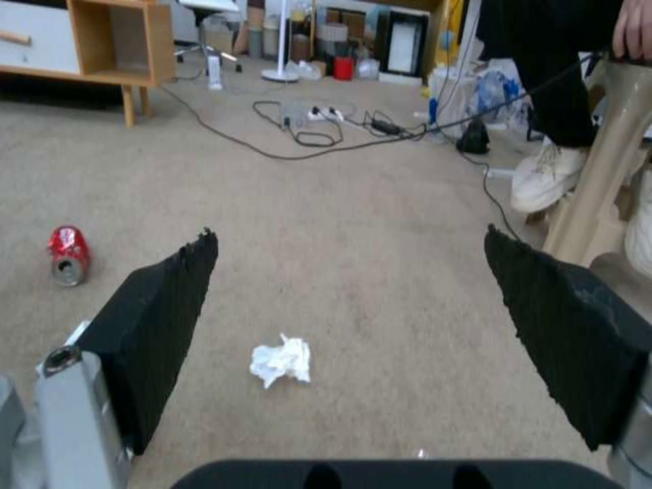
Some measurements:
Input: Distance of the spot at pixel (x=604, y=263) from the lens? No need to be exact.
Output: Depth: 102 cm.
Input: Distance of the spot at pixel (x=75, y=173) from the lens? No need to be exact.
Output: Depth: 109 cm.
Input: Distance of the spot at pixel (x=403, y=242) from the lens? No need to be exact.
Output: Depth: 99 cm.
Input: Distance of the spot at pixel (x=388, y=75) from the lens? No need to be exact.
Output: Depth: 351 cm.
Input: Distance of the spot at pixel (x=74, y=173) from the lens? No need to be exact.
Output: Depth: 109 cm.
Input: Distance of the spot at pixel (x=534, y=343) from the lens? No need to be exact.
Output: Depth: 10 cm.
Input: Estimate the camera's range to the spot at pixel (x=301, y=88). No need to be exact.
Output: It's about 269 cm away.
